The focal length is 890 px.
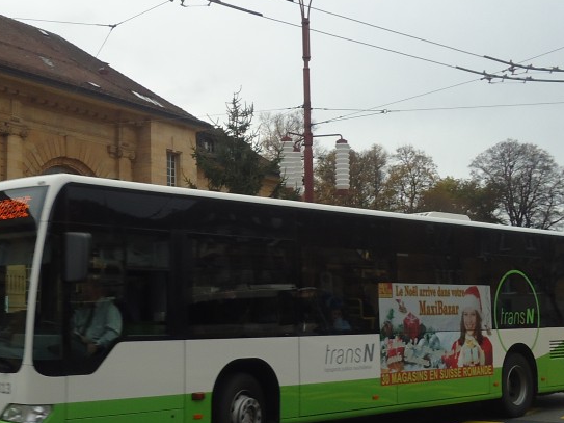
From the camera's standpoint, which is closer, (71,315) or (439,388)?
(71,315)

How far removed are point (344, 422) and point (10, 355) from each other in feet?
22.4

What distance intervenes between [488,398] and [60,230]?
25.2 feet

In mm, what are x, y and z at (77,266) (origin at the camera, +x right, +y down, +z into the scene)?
(-1794, 485, 7665)

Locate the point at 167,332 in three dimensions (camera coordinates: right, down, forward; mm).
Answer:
(-1136, 1198, 8780)

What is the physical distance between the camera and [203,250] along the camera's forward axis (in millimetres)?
9333

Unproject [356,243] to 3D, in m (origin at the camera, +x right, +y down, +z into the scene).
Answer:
(0.92, 0.40, 11.38)

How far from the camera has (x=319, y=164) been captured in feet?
209

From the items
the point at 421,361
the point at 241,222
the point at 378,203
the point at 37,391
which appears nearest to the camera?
the point at 37,391

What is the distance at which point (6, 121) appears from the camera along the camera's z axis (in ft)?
114

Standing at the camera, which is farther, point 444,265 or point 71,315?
point 444,265

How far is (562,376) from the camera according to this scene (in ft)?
49.2

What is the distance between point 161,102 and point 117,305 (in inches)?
1509

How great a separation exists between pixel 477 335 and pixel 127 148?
1190 inches

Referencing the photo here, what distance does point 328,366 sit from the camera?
10.6 metres

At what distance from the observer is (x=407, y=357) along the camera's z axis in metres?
11.9

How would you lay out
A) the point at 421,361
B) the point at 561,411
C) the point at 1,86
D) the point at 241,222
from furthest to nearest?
the point at 1,86
the point at 561,411
the point at 421,361
the point at 241,222

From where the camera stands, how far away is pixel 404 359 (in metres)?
11.8

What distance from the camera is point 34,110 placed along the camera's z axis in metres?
36.6

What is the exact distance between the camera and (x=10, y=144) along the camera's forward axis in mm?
34955

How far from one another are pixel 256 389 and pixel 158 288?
179 cm

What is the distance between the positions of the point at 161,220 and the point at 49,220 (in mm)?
1339
